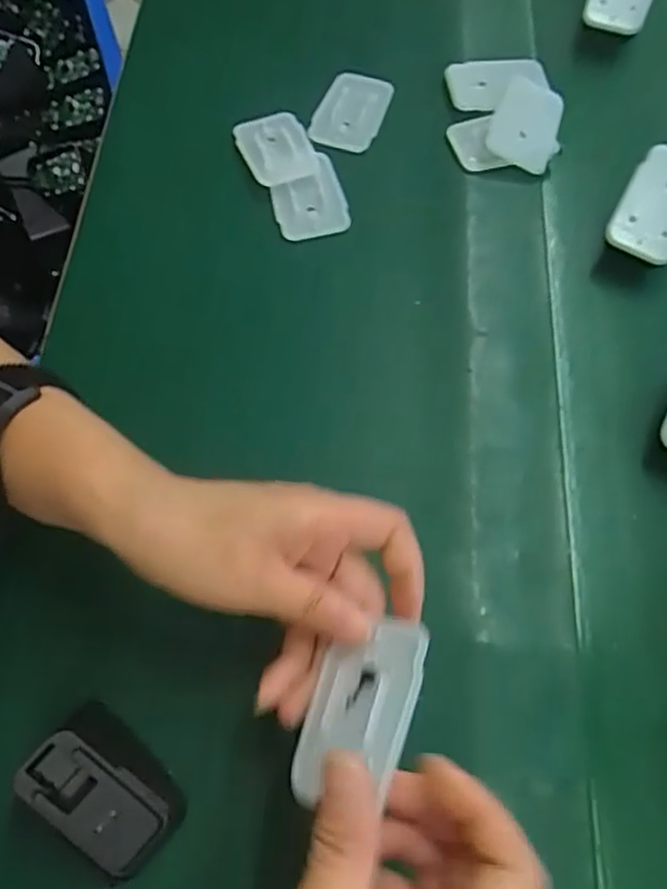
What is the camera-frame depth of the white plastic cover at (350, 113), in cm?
44.6
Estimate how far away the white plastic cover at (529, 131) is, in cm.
42.6
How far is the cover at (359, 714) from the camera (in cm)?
24.6
